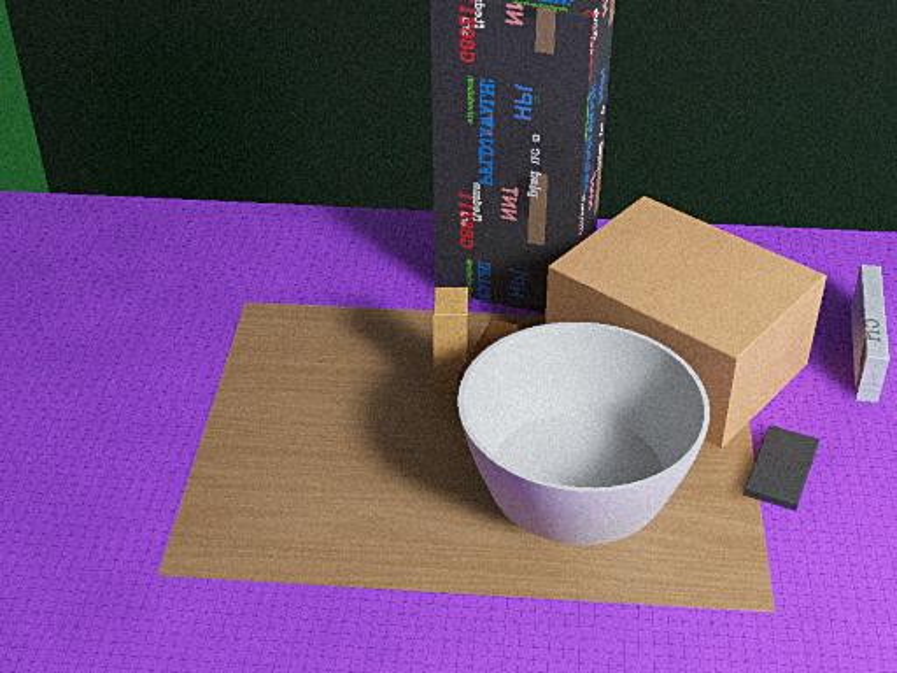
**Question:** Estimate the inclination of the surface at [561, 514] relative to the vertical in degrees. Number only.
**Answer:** 16

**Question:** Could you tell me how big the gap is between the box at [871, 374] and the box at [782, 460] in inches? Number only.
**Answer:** 2

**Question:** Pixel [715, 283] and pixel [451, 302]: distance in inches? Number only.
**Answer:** 7

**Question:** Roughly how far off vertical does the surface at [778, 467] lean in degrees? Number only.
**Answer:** 90

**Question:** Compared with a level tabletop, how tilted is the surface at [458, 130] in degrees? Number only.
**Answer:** 90

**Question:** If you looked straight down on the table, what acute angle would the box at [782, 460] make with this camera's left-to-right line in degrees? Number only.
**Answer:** 66

